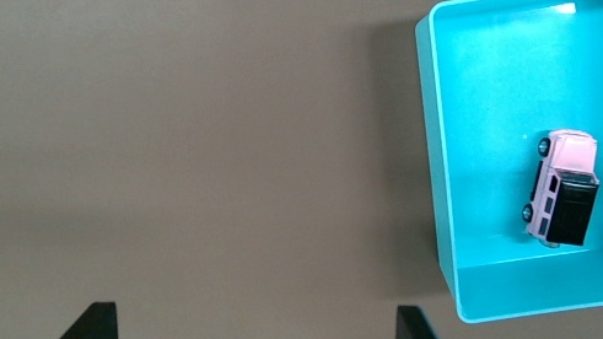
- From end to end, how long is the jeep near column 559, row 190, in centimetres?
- 13.0 cm
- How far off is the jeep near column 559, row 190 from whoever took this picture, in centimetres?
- 50.9 cm
